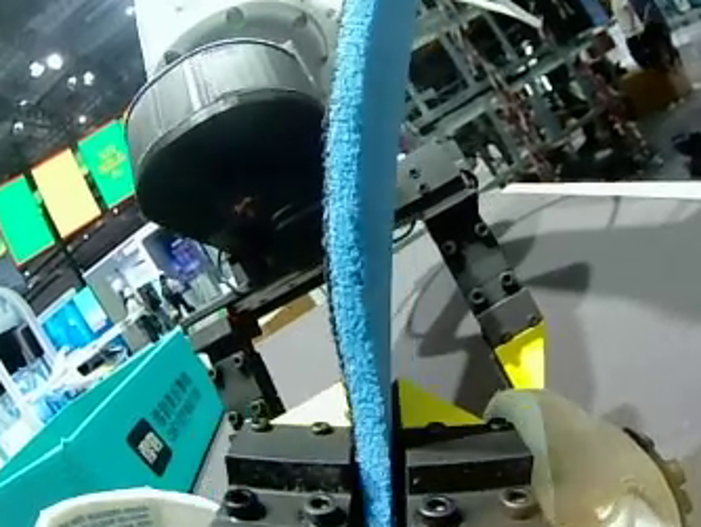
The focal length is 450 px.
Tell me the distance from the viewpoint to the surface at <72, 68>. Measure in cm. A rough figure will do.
519

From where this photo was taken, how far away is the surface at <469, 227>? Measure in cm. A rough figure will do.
16

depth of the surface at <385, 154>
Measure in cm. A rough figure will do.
7

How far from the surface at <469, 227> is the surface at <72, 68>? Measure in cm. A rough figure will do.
713

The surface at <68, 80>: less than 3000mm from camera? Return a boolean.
False

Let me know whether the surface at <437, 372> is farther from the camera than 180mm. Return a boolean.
True

